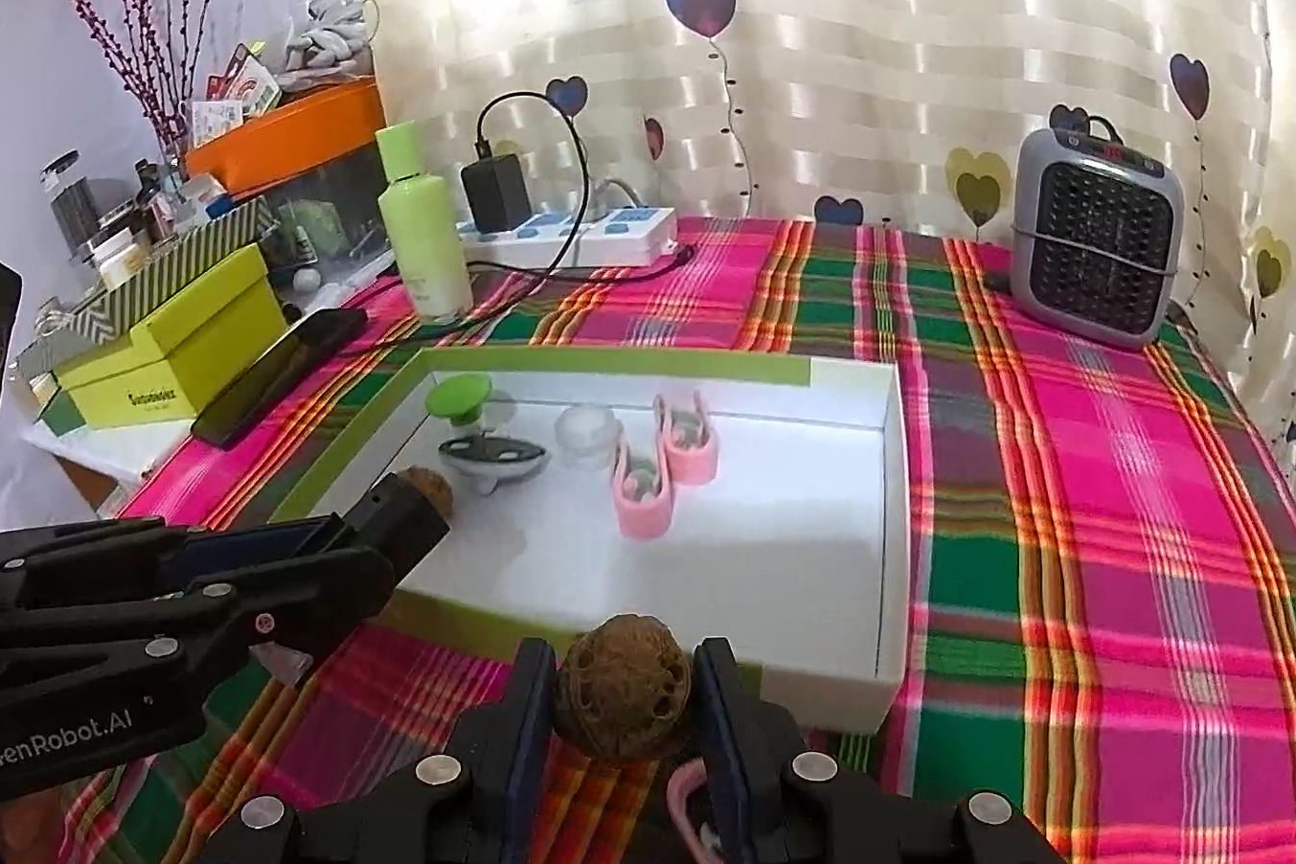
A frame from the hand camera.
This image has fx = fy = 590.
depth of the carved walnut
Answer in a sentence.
From the lens, the carved walnut is about 101 millimeters away.
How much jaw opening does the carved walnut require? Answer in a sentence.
From the image, the width of the carved walnut is estimated at 26 millimeters.
